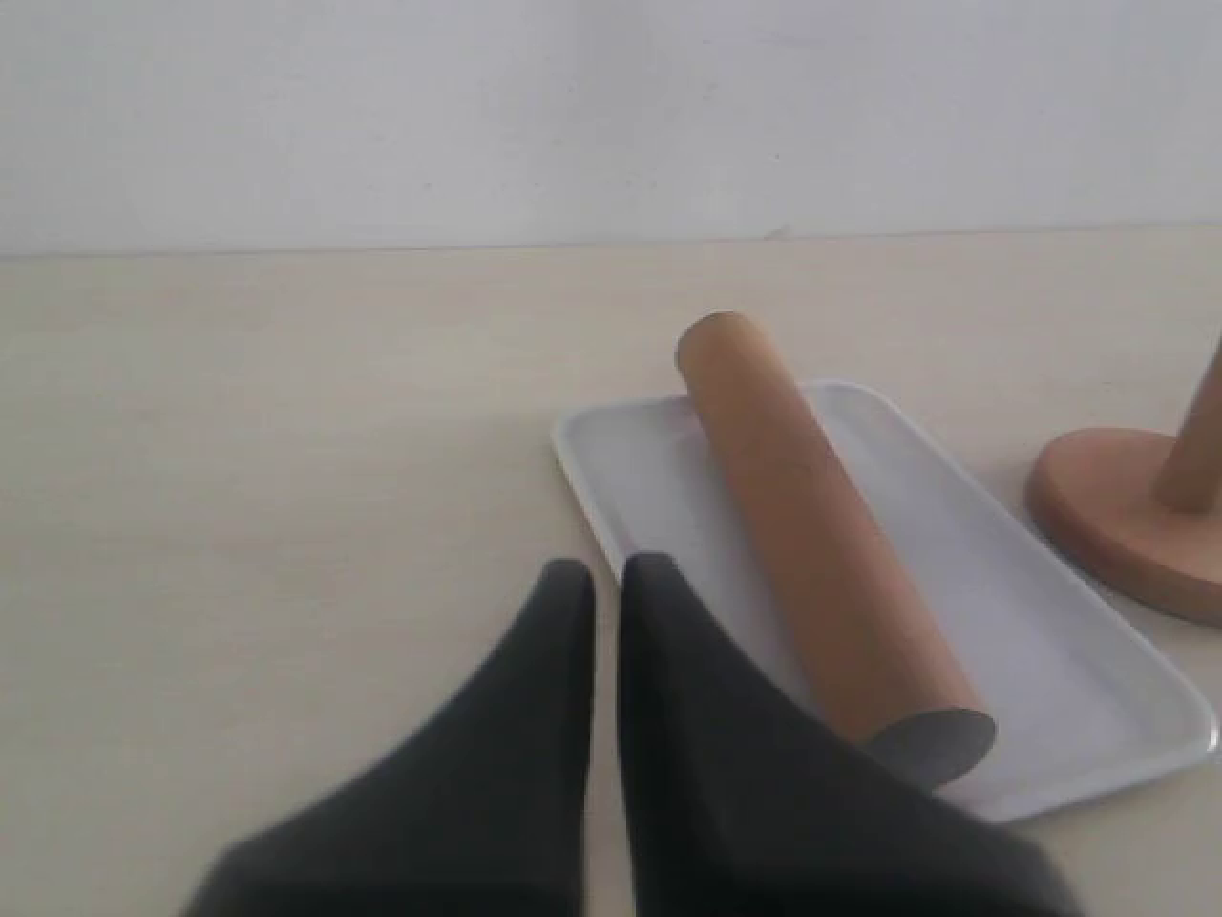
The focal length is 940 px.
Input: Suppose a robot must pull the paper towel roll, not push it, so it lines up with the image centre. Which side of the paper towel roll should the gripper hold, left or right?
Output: Left.
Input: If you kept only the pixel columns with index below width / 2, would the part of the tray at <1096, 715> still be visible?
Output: No.
